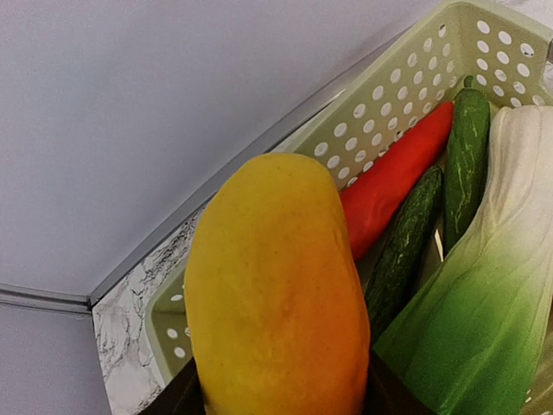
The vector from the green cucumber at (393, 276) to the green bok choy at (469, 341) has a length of 7.1 centimeters.
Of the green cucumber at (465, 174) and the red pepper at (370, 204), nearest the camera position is the green cucumber.
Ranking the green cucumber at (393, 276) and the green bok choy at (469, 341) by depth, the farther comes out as the green cucumber.
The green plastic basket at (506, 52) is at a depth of 11.3 centimeters.
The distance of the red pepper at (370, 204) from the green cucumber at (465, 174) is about 5.9 centimeters.
